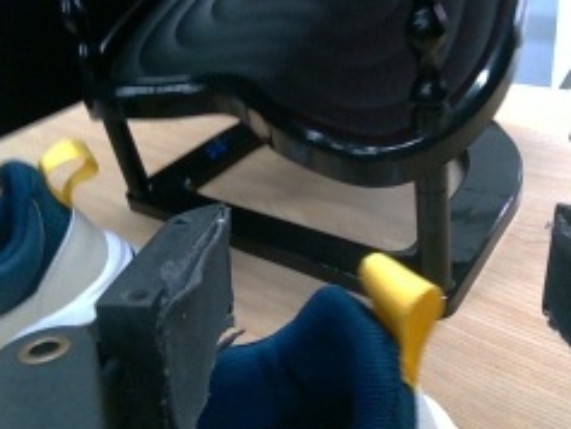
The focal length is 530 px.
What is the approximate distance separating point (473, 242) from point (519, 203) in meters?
0.065

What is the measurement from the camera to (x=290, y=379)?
6.83 inches

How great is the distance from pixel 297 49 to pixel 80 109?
0.416 m

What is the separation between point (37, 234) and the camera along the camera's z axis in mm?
259

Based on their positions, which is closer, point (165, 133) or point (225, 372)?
point (225, 372)

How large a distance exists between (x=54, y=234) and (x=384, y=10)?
0.675 feet

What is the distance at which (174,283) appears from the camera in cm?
7.7

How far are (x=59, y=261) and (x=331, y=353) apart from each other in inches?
6.67

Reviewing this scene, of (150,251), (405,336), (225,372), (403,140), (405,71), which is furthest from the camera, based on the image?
(405,71)

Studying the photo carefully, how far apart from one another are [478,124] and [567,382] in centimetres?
12.3

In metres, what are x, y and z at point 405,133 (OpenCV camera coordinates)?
(0.052, -0.035, 0.220)

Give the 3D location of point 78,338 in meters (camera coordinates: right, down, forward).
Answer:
(-0.026, 0.016, 0.070)

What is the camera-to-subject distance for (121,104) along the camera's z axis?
0.326 meters

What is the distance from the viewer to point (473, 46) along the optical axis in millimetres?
232

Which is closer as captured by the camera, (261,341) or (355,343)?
(355,343)

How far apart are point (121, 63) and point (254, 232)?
0.480 ft

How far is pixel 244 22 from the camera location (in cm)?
33.3

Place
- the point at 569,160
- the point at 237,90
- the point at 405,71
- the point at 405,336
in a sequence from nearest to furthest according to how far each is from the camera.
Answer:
the point at 405,336, the point at 405,71, the point at 237,90, the point at 569,160

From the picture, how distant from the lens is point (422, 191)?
0.770 ft

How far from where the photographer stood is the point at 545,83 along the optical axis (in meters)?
1.622

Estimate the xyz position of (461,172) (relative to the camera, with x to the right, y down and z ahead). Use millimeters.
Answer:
(129, -31, 372)

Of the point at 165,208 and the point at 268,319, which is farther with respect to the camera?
the point at 165,208

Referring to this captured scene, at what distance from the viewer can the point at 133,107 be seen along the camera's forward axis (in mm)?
322
